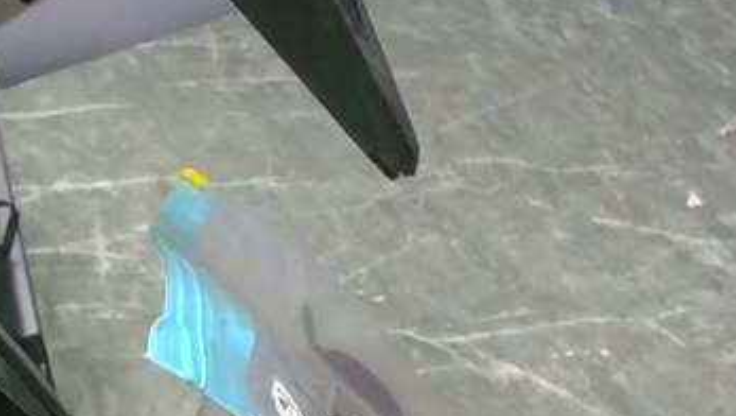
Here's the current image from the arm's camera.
camera-to-spot at pixel (x=338, y=54) distance (mm) = 195
more remote of the spot at pixel (x=692, y=213) and the spot at pixel (x=607, y=13) = spot at pixel (x=607, y=13)
depth reading for the spot at pixel (x=480, y=139) (mm) = 672
lens-to-spot at pixel (x=717, y=37) distance (mm) = 718
the spot at pixel (x=669, y=402) or the spot at pixel (x=168, y=20) in front = spot at pixel (x=669, y=402)
